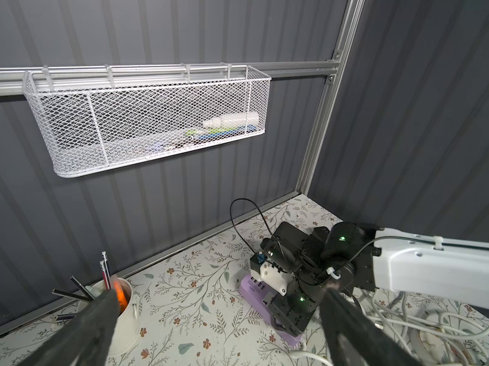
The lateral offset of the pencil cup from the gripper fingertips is 0.174 m left.
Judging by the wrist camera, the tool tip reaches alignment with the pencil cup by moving down.
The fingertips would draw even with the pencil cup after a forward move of 0.173 m.
